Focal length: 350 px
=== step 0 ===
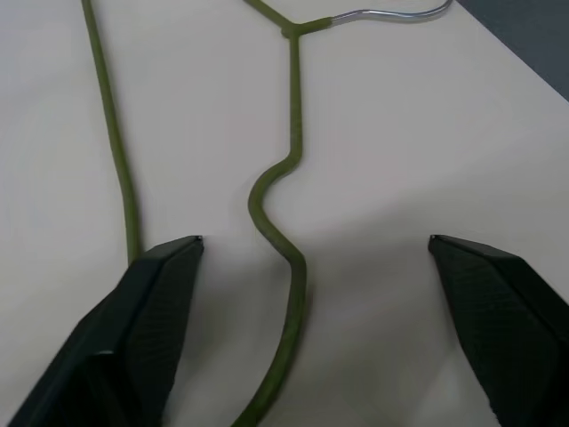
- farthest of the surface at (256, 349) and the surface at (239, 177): surface at (239, 177)
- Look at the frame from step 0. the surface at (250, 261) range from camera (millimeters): 100
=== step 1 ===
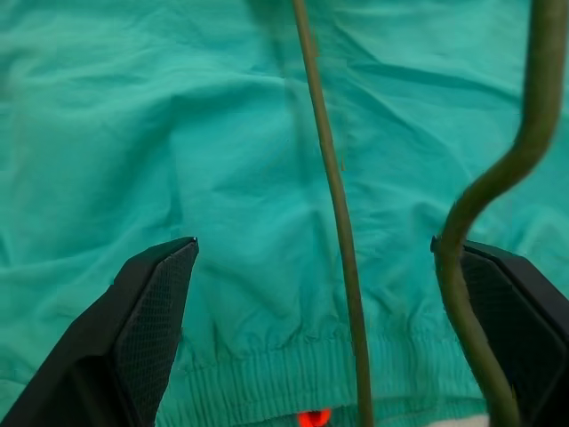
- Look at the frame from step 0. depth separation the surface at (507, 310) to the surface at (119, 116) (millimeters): 59
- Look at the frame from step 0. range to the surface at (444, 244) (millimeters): 88
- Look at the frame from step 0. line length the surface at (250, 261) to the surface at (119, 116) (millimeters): 75
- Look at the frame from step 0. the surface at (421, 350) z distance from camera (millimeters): 90
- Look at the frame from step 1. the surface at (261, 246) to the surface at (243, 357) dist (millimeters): 44
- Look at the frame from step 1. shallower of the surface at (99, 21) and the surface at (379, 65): surface at (99, 21)
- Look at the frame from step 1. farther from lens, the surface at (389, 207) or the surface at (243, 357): surface at (389, 207)
